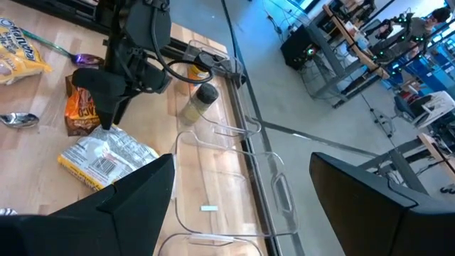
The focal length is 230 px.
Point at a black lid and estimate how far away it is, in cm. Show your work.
Location: (207, 92)
Endpoints: (198, 88), (216, 99)
Size in pixels = √((216 - 198)² + (99 - 88)²) = 21 px
Real size ≈ 4.4 cm
Depth = focal length · real size / size in pixels = 230 · 4.4 / 21 = 48.2 cm
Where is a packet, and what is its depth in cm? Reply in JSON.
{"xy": [23, 63], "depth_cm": 36.9}
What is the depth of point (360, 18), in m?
3.333
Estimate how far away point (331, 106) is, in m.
3.599
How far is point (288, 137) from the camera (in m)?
2.396
